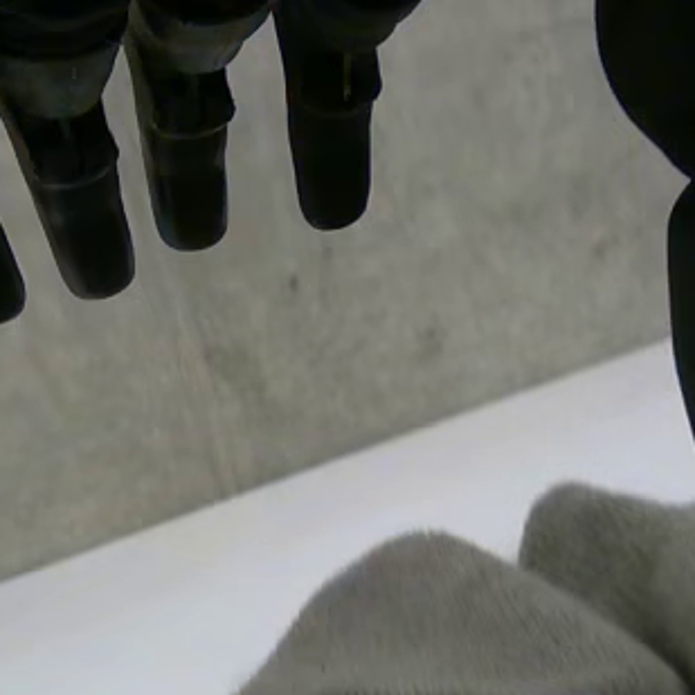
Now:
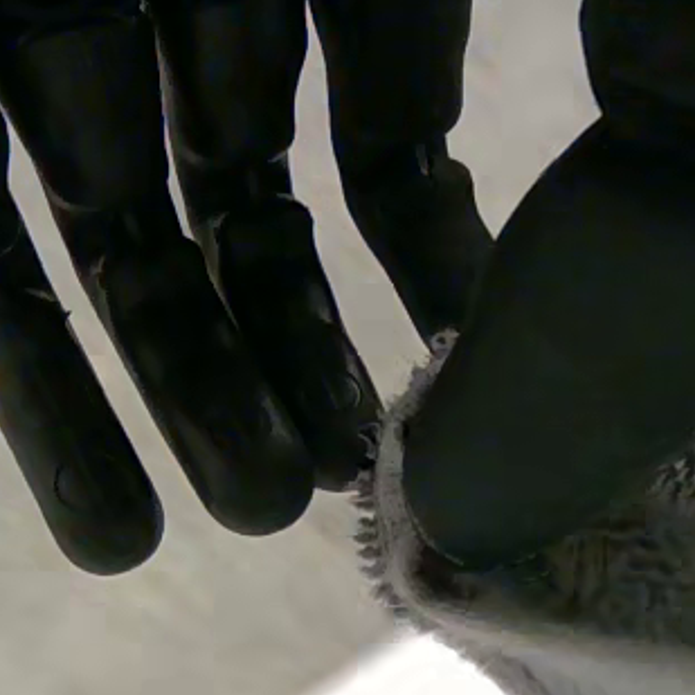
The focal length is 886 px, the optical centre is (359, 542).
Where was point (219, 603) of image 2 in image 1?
[92, 405]
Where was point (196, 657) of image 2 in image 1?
[59, 451]
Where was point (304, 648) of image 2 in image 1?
[168, 470]
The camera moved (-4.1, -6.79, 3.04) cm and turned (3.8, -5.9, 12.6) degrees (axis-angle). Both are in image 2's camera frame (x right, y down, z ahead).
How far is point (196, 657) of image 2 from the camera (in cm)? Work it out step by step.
In image 1: (59, 451)
Lens distortion: small
Without the rotation = (59, 451) rotated by (-3.8, 5.9, -12.6) degrees = (152, 567)
Disparity in y = 567 - 657 = -90 px
Pixels from centre = 567 - 542 = 25 px
Depth = (focal length · move down - pixels from centre · move ahead) / disparity = (886 · (-6.79) - 25 · 3.04) / (-90) = (-6015.94 - 76) / (-90) = -6091.94 / (-90) = 67.7 cm
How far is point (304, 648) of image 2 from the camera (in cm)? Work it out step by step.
In image 1: (168, 470)
Lens distortion: small
Without the rotation = (168, 470) rotated by (-3.8, 5.9, -12.6) degrees = (257, 562)
Disparity in y = 562 - 648 = -86 px
Pixels from centre = 562 - 542 = 20 px
Depth = (focal length · move down - pixels from centre · move ahead) / disparity = (886 · (-6.79) - 20 · 3.04) / (-86) = (-6015.94 - 60.8) / (-86) = -6076.74 / (-86) = 70.7 cm
